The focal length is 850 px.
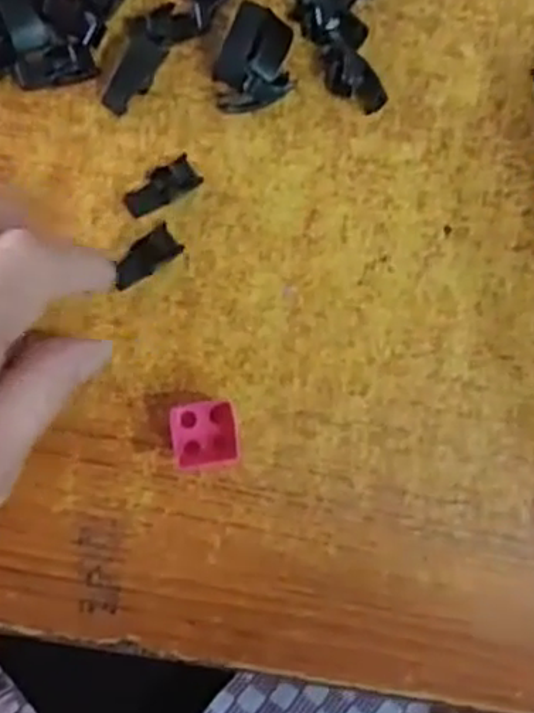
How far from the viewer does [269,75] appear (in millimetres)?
280

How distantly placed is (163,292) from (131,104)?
6.5 centimetres

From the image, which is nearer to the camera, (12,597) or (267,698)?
(12,597)

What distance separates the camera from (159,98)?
11.46 inches

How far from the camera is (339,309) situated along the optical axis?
0.293 metres

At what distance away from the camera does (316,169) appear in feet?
0.962

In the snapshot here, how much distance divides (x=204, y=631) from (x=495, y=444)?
118mm

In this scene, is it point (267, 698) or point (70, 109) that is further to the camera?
point (267, 698)

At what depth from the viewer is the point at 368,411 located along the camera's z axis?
0.293 meters

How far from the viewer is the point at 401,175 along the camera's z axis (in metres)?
0.296

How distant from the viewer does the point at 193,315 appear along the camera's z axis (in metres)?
0.290

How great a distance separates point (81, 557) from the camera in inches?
11.27

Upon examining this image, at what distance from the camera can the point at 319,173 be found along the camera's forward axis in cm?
29.3

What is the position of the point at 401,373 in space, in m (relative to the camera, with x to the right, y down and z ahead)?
(0.046, 0.006, 0.294)

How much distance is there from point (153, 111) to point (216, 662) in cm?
18.8

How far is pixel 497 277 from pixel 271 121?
0.095 m

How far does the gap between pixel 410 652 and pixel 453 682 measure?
0.71 inches

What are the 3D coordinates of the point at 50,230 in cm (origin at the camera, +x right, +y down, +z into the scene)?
(-7.3, -4.3, 28.5)

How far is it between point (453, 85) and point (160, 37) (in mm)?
101

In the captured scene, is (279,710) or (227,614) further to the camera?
(279,710)

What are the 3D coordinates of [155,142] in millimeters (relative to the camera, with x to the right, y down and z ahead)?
(-38, -73, 291)
